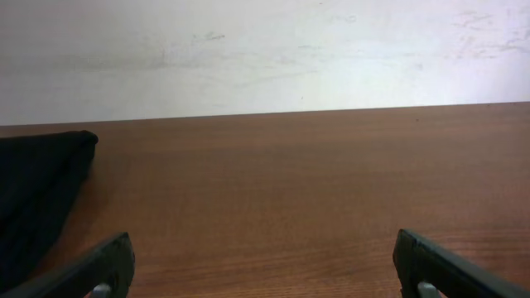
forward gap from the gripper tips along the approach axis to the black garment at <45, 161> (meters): 0.215
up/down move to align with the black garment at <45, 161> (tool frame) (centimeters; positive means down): 8.4
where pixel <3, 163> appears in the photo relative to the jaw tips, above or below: above
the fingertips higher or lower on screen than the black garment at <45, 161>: lower
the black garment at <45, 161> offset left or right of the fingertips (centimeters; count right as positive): -27.0
